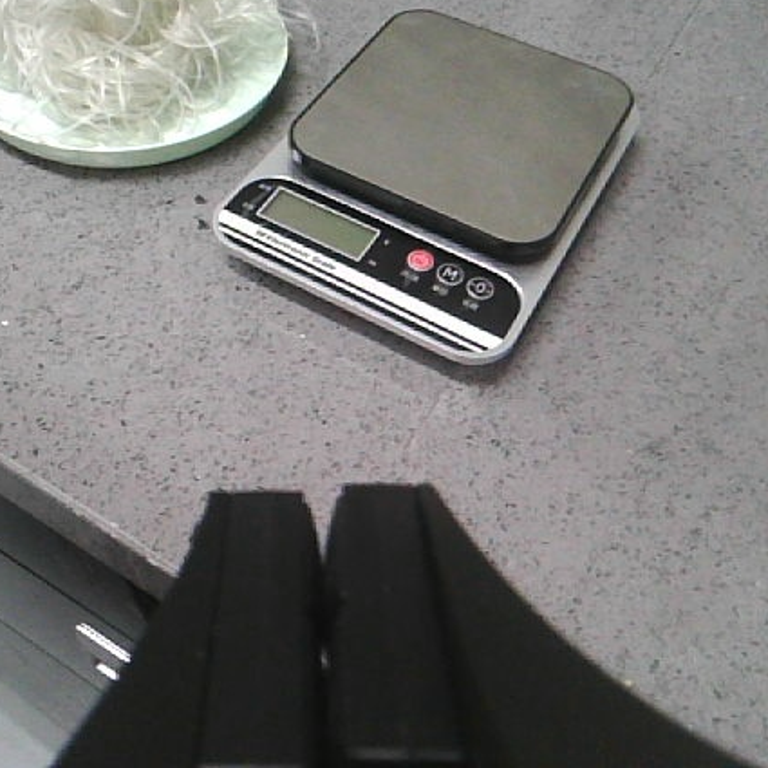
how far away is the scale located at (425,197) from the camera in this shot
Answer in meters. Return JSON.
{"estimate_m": 0.402}

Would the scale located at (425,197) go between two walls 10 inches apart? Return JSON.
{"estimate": true}

